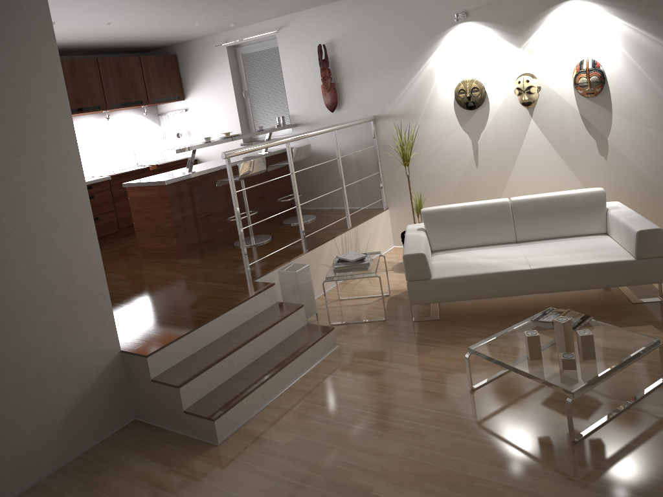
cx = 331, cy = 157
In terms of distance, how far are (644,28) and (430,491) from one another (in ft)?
13.0

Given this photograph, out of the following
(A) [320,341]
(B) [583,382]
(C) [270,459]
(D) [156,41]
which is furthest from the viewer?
(D) [156,41]

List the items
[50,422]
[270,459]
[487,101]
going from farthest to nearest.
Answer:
[487,101] → [50,422] → [270,459]

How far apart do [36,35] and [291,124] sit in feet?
12.4

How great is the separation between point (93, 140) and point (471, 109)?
15.9ft

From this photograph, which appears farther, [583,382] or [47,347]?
[47,347]

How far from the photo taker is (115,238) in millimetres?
6897

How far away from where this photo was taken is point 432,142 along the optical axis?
19.4 ft

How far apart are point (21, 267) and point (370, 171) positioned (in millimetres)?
3984

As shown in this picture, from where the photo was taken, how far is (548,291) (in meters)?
4.00

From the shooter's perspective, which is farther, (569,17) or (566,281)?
(569,17)

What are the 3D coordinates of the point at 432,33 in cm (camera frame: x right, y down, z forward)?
(102, -125, 570)

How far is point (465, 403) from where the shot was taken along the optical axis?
3164mm

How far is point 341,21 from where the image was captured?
6264mm

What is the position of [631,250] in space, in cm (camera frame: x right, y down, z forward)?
(209, 65, 394)

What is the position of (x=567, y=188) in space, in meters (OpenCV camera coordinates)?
(2.18, 0.28, 5.24)

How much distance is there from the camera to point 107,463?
3138 millimetres

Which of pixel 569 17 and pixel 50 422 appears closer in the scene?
pixel 50 422

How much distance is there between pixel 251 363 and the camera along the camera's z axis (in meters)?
3.74

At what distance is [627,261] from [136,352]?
3.28m

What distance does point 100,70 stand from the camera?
6.84 m

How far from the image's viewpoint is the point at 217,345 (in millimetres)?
3741

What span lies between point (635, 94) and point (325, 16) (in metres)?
3.25
